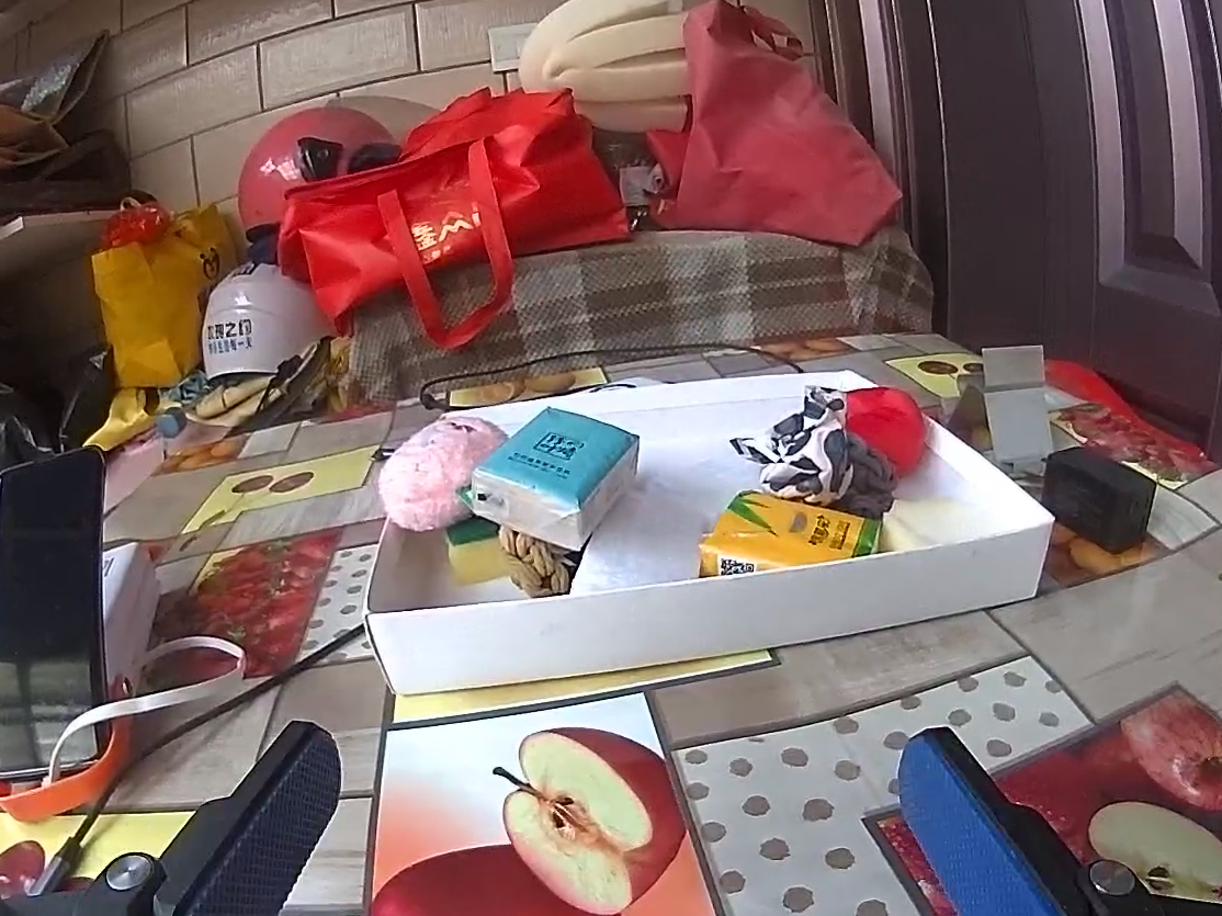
the patterned cloth observed depth:
311 millimetres.
the pink puff depth estimate:
303 millimetres.
true distance the white tray at (716, 622) to the phone at (47, 611):
303 millimetres.
true distance the patterned cloth at (804, 447) to the black box at (1097, 496):
179 millimetres.
the yellow pack at (788, 540) distance from viewpoint:
289 millimetres.
distance the red ball at (886, 425) to the blue tissue pack at (557, 479):
203 millimetres.
